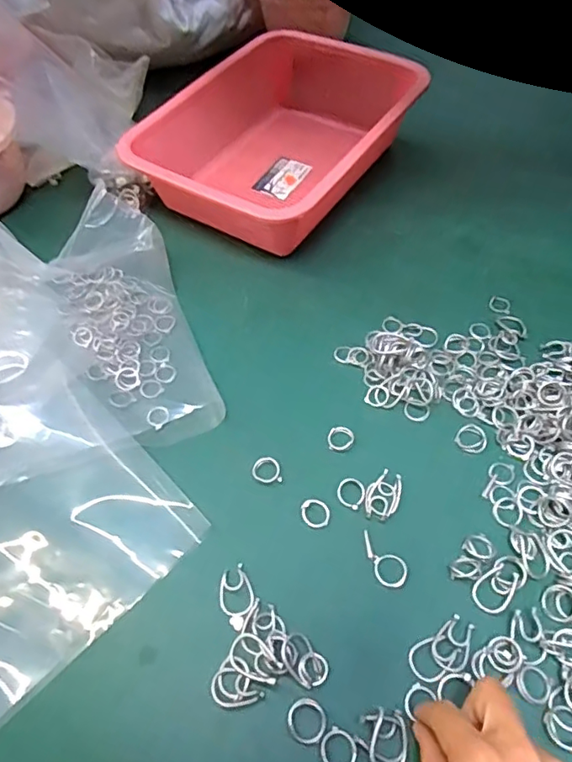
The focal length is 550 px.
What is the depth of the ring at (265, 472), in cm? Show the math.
Edge pixels: (251, 471), (281, 471)
True span ≈ 2.3 cm
Span in the image = 281 − 251 = 30 px
Depth = focal length × true span ÷ span in the image = 550 × 2.3 ÷ 30 = 42.2 cm
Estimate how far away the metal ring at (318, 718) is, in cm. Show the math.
Edge pixels: (306, 697), (306, 746)
True span ≈ 2.9 cm
Span in the image = 746 − 697 = 49 px
Depth = focal length × true span ÷ span in the image = 550 × 2.9 ÷ 49 = 32.6 cm
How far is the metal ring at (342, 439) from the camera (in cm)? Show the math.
Edge pixels: (326, 439), (354, 439)
True span ≈ 2.2 cm
Span in the image = 354 − 326 = 28 px
Depth = focal length × true span ÷ span in the image = 550 × 2.2 ÷ 28 = 43.2 cm
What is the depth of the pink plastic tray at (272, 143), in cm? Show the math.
Edge pixels: (349, 44), (187, 218)
True span ≈ 26.4 cm
Span in the image = √((349 − 187)² + (218 − 44)²) = 238 px
Depth = focal length × true span ÷ span in the image = 550 × 26.4 ÷ 238 = 61.0 cm
